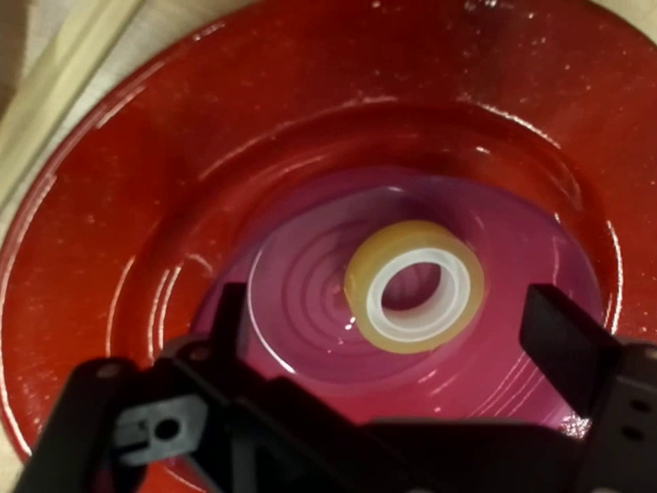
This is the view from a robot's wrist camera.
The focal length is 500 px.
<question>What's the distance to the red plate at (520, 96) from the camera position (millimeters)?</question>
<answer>150 millimeters.</answer>
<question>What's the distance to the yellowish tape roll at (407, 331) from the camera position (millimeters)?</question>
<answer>179 millimeters.</answer>
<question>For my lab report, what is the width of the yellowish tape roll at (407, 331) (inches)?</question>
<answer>Maybe 1.8 inches.</answer>
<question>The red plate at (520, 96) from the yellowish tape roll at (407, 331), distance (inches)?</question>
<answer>That's roughly 3.3 inches.</answer>
